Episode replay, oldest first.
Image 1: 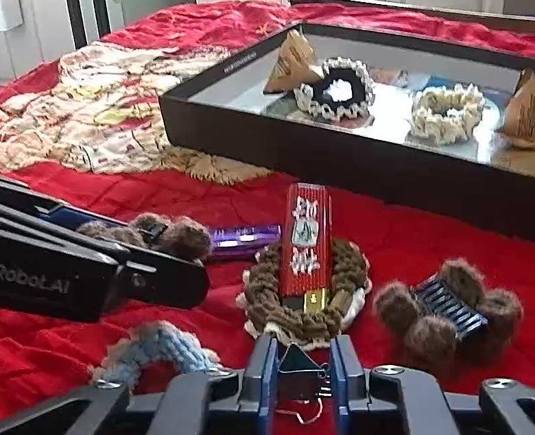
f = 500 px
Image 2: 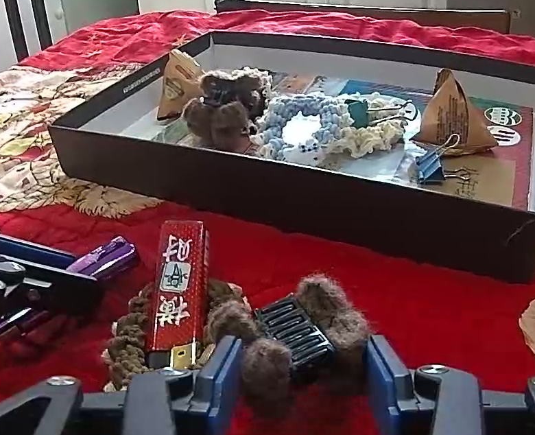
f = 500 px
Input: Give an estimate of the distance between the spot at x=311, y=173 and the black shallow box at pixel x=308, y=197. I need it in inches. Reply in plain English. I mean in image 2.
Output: roughly 0.6 in
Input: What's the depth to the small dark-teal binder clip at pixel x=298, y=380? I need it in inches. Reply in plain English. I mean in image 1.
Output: Close to 5.2 in.
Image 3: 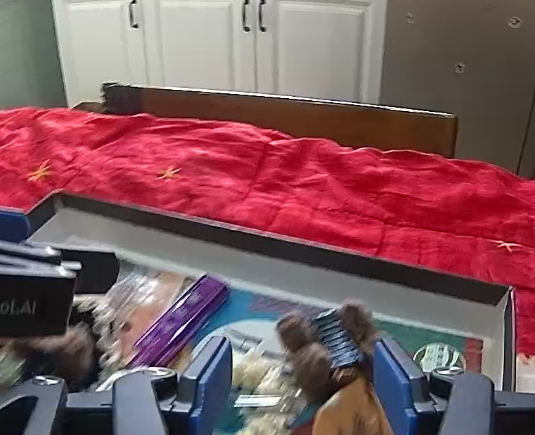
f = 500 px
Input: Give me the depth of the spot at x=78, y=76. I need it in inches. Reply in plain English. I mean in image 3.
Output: The camera is 78.3 in from the spot at x=78, y=76.
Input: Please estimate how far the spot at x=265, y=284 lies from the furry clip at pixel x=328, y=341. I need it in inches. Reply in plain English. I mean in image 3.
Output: Roughly 3.1 in in a straight line.
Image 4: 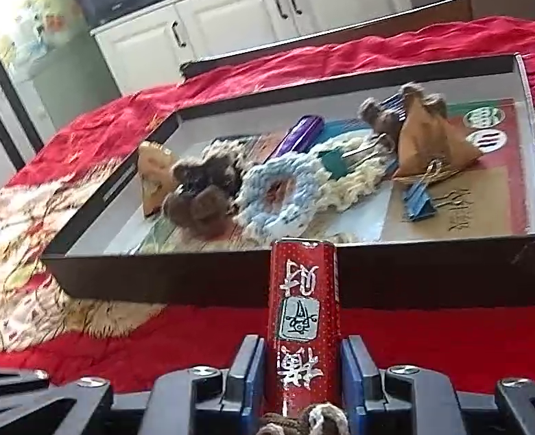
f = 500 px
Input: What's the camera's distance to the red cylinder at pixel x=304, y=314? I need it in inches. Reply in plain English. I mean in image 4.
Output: Looks like 5.6 in.
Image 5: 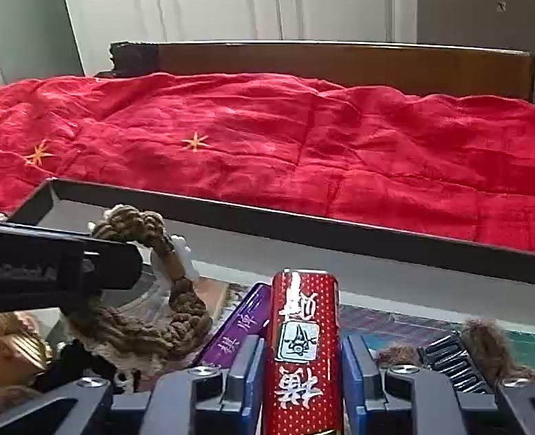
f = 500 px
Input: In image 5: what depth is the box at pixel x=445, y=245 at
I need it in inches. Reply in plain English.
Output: Roughly 7.8 in from the viewpoint.
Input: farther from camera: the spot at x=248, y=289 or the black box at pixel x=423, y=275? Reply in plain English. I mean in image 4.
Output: The spot at x=248, y=289 is farther.
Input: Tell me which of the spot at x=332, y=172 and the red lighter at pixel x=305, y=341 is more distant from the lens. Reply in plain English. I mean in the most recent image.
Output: The spot at x=332, y=172 is further away.
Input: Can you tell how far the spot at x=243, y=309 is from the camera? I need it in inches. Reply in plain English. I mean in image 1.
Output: Roughly 9.4 in.
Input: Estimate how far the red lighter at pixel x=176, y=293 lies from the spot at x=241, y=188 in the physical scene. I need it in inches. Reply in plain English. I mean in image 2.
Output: I get 3.1 in.
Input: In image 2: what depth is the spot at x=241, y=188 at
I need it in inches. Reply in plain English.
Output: It's about 10.8 in away.
